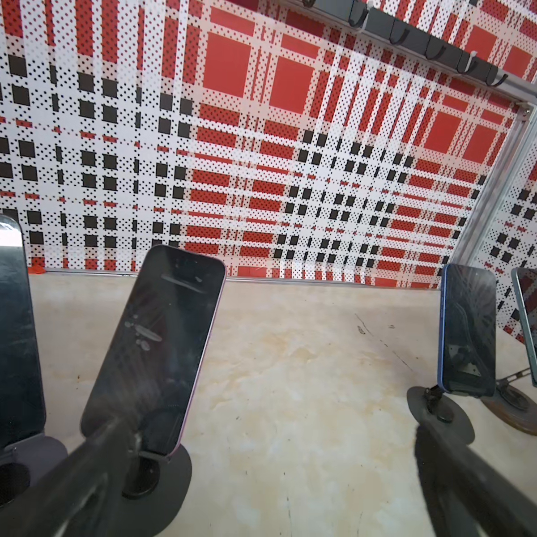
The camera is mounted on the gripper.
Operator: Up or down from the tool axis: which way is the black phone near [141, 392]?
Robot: Down.
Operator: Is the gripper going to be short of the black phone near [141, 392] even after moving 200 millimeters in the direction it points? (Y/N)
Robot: N.
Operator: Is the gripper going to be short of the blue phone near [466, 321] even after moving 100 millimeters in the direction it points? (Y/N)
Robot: Y.
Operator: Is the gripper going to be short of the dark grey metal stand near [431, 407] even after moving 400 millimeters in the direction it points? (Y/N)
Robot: N.
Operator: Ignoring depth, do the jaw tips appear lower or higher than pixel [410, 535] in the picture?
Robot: Higher.
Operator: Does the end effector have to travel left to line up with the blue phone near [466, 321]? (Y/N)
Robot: N.
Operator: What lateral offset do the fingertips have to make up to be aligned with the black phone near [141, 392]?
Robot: 95 millimeters left.
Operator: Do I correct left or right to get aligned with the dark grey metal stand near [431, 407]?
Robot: Right.
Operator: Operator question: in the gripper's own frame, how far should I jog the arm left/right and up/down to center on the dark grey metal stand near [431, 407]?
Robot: 213 millimeters right, 247 millimeters down.
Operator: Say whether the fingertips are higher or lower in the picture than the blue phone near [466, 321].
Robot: Lower.
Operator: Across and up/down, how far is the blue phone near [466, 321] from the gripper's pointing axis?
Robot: 243 millimeters right, 136 millimeters down.
